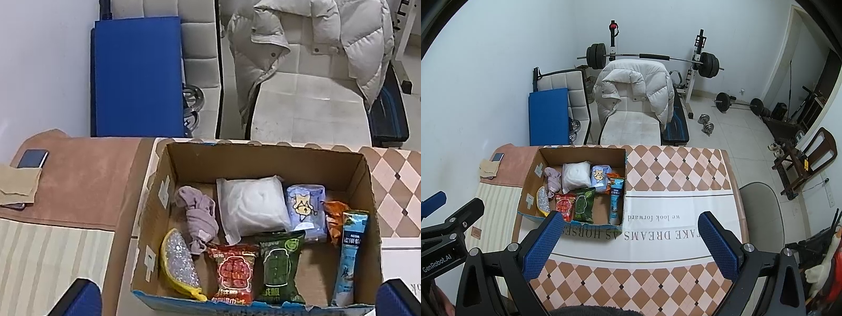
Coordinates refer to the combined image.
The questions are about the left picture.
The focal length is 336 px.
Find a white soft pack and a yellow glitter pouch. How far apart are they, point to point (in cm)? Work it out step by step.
White soft pack: at (254, 205), depth ≈ 55.5 cm
Yellow glitter pouch: at (179, 263), depth ≈ 51.9 cm
Difference in the image plane ≈ 15.1 cm
Depth difference = 55.5 - 51.9 = 3.6 cm
Straight-line distance = √(difference in the image plane² + depth difference²) = √(15.1² + 3.6²) = 15.5 cm
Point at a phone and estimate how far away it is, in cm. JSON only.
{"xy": [34, 159], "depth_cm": 69.4}
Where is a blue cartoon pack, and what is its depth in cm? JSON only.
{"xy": [306, 209], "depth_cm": 58.6}
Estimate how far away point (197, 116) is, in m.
1.192
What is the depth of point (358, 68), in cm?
117.3
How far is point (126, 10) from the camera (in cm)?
104.6
